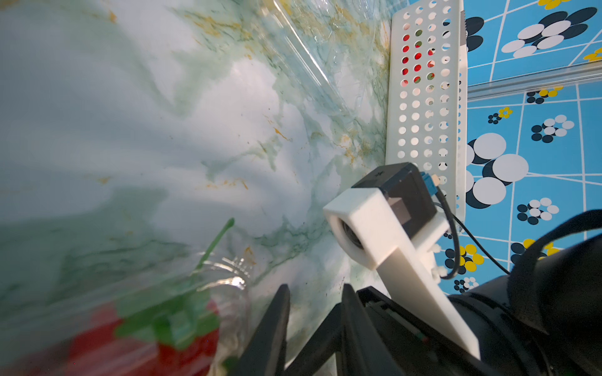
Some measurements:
How far must the fingertips go to be at the white perforated basket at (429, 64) (cm)? Roughly is fine.
=> Distance is 29 centimetres.
